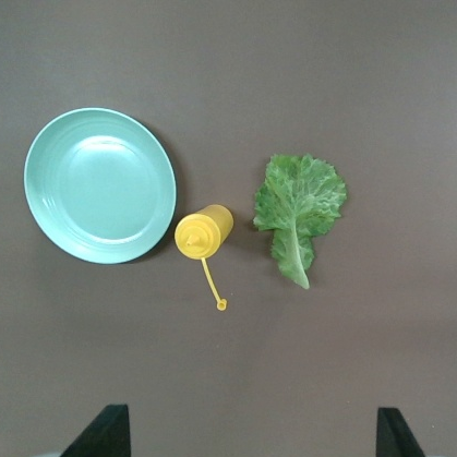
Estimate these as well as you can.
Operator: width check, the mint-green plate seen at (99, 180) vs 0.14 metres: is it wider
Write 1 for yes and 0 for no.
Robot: 1
